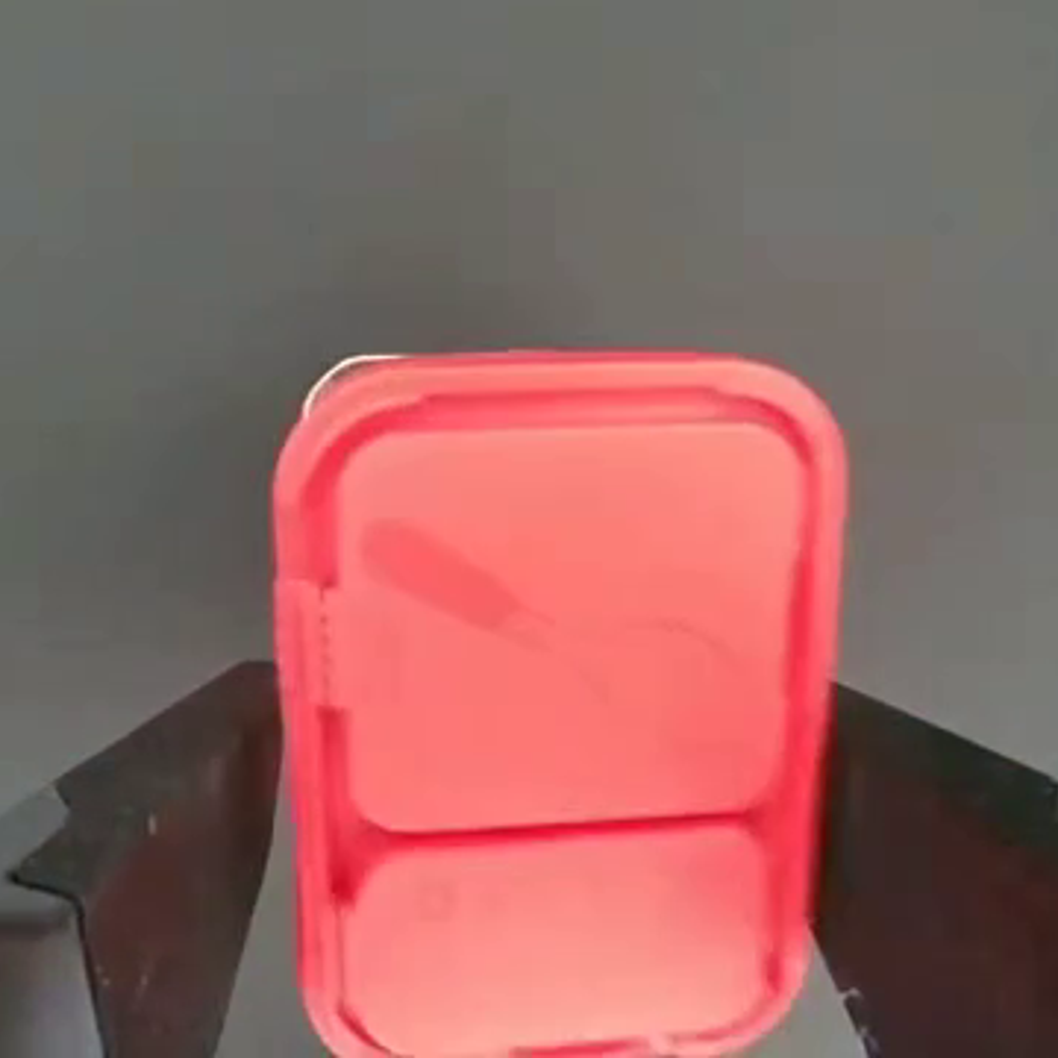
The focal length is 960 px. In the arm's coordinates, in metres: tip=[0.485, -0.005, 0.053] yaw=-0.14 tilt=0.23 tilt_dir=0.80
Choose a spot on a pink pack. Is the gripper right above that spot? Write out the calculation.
Pink pack: pixel (548, 677)
Spot straight below the gripper: (513, 694)
Gap right in the image ≈ -0.005 m (measured in the arm's xy plane; from this camera angle, the point appears right of the landing spot)
Gap up in the image ≈ 0.012 m
Image right, in the arm's axes = (cos(yaw), sin(yaw)) = (cos(-0.14), sin(-0.14)) = (0.990, -0.140)
Image up, in the arm's axes = (-sin(yaw), cos(yaw)) = (0.140, 0.990)
Move = gap right * image right + gap up * image up = -0.005 * (0.990, -0.140) + 0.012 * (0.140, 0.990) = (-0.003, 0.013) m
New position = tip + move = (0.485, -0.005) + (-0.003, 0.013) = (0.482, 0.008) m
Distance to move = sqrt((-0.003)^2 + 0.013^2) = 0.013 m
Lined up (within 0.02 m)? 0.013 < 0.02, so yes
